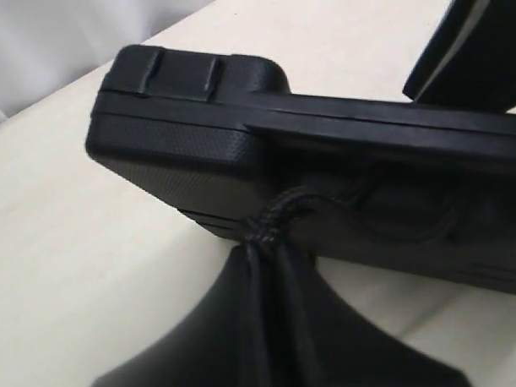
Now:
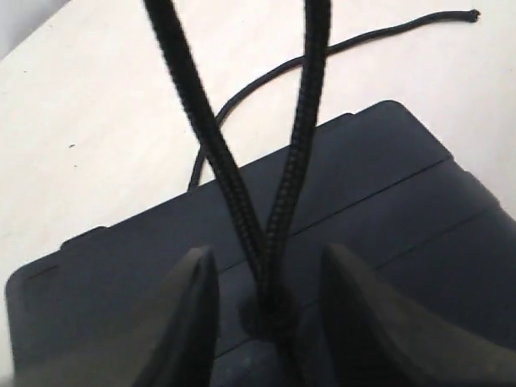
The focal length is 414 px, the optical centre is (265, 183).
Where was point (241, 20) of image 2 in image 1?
[419, 27]
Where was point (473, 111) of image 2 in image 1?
out of view
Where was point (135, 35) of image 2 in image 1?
[324, 14]
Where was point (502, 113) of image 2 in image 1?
out of view
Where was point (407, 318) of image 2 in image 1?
on the gripper
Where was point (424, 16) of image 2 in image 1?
out of view
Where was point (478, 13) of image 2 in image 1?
out of view
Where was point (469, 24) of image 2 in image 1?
out of view
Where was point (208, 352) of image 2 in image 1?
on the gripper
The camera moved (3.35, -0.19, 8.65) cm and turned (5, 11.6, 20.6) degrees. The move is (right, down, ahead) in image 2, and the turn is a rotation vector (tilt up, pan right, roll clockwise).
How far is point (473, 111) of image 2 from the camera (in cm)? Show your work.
Match in image 1: out of view, so can't triangulate
Depth by eye: about 31.7 cm
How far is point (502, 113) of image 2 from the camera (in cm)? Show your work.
Match in image 1: out of view, so can't triangulate
Depth by eye: about 31.3 cm
